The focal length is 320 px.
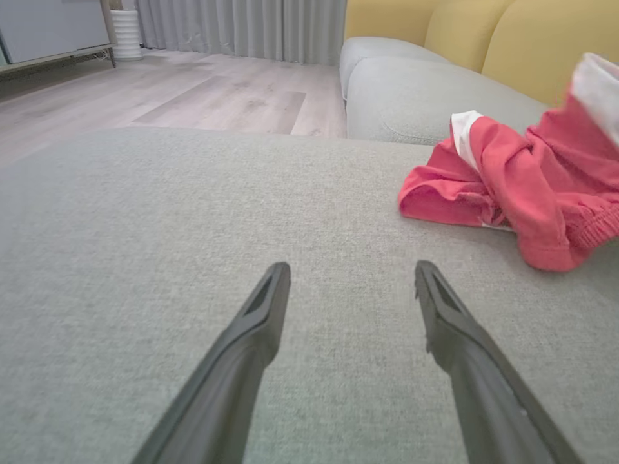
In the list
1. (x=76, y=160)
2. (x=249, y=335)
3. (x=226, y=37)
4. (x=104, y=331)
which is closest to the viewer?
(x=249, y=335)

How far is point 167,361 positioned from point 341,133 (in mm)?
1556

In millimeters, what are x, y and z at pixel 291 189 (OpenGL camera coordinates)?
(-14, 36, -275)

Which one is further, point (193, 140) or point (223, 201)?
point (193, 140)

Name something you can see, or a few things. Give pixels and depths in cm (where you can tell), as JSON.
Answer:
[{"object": "yellow backrest", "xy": [583, 32], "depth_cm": 78.5}, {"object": "garment", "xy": [550, 180]}]

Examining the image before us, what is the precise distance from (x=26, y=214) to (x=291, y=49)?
3.62 m

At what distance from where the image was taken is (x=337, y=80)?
2711 mm

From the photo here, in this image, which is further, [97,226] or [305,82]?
[305,82]

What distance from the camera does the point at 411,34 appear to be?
2.39 m

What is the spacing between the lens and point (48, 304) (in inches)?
7.07

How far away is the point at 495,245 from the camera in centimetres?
21.4

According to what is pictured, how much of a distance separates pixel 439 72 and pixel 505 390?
3.978ft

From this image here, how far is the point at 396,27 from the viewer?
2.40 metres

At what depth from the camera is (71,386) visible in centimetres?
14.5

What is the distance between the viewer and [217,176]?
0.29 metres

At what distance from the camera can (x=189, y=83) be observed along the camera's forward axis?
224.7cm

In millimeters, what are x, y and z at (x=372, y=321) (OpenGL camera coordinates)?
(34, -49, -166)

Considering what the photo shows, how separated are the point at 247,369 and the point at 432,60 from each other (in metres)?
1.66
